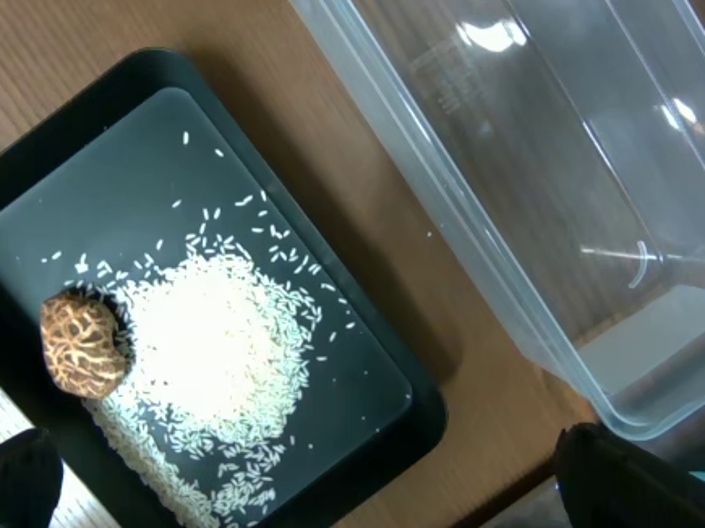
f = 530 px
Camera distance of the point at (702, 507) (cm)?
~6.7 cm

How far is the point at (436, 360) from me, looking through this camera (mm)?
~342 mm

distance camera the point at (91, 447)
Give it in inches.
~12.0 in

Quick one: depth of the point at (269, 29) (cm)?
~31.4 cm

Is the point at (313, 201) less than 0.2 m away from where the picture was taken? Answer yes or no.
no

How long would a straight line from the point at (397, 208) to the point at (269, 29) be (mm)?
~133 mm

